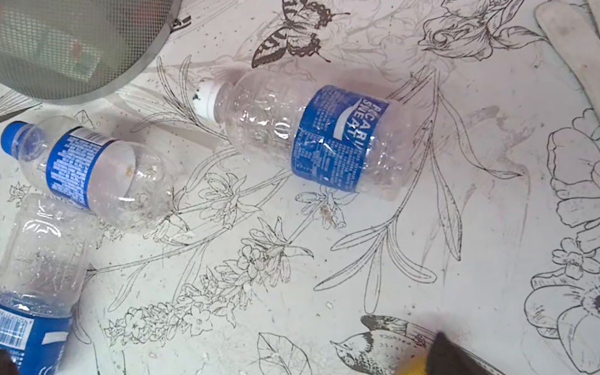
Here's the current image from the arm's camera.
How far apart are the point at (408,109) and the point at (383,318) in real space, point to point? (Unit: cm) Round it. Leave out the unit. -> 14
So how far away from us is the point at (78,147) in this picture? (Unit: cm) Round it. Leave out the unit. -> 30
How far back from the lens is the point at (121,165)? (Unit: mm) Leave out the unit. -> 293
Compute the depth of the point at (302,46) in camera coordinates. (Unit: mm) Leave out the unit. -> 362
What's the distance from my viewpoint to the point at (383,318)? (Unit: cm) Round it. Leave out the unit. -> 32
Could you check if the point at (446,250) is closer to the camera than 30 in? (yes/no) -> yes
